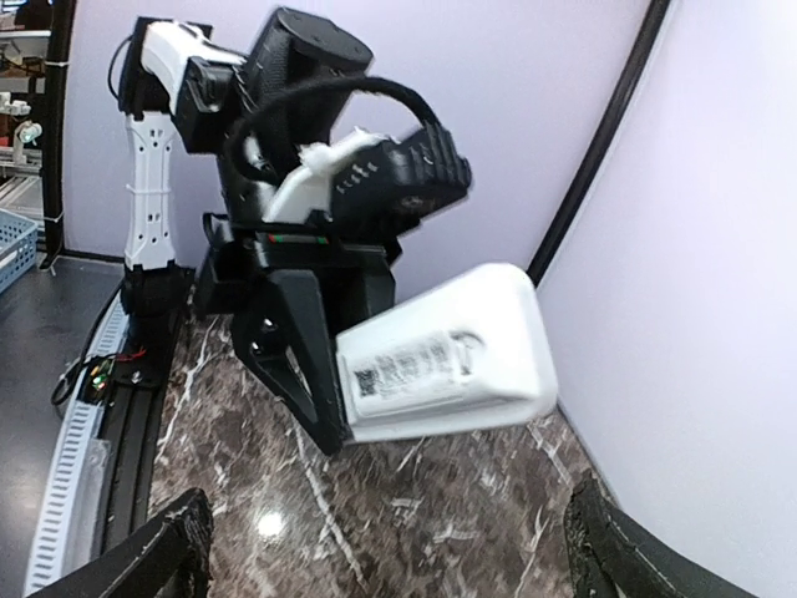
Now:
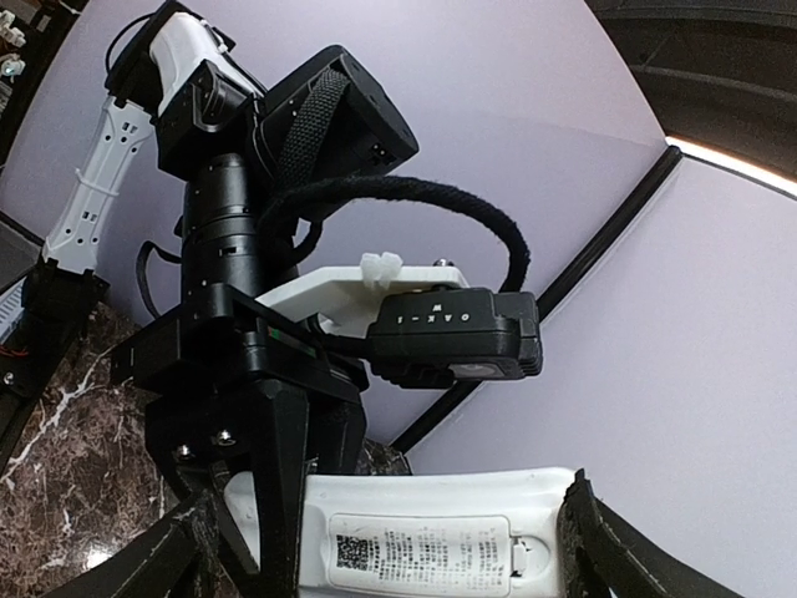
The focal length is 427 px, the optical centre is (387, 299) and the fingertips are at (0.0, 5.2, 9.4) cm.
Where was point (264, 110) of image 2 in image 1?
[246, 77]
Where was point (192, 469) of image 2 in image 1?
[265, 358]
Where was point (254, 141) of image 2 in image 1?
[246, 105]
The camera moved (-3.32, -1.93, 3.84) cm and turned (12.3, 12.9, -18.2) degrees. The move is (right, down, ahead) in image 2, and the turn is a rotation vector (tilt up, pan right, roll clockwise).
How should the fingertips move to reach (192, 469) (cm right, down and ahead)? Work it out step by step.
Match in image 1: (265, 358)
Lens distortion: too large to triangulate
Depth ~ 13.2 cm
Right of the camera ~ -6.9 cm
Down from the camera ~ 6.0 cm
From the fingertips = (right, down, depth) - fingertips = (-6.9, 6.0, 13.2) - (0.0, 5.2, 9.4) = (-6.9, 0.8, 3.8) cm
Would closing now pinch that exact spot? no
